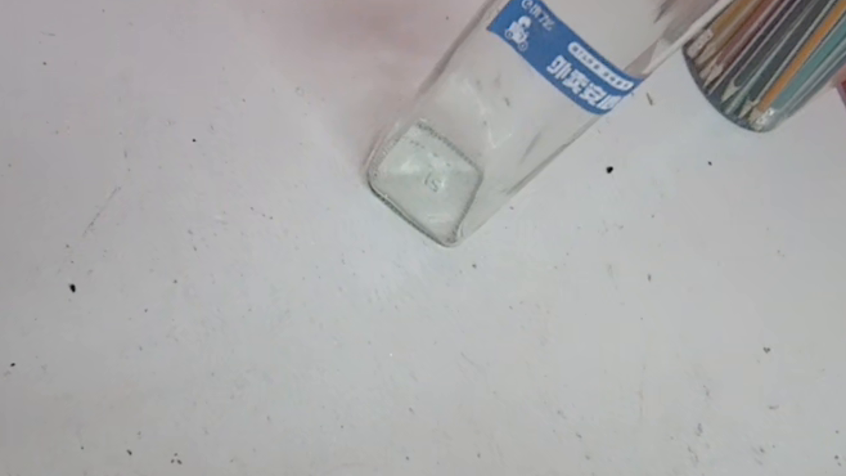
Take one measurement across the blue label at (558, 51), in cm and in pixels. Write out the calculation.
Physical size: about 4.9 cm
Endpoints: (503, 8), (620, 101)
Size in the image = sqrt((620 - 503)^2 + (101 - 8)^2) = 149 px
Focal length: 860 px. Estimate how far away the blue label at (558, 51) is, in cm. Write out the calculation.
Distance from the camera = focal length * physical size / size in the image = 860 * 4.9 / 149 = 28.3 cm
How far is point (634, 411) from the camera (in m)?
0.40
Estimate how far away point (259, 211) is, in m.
0.35
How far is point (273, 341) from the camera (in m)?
0.33
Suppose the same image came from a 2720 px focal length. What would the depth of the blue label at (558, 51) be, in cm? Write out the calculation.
Distance from the camera = focal length * physical size / size in the image = 2720 * 4.9 / 149 = 89.4 cm
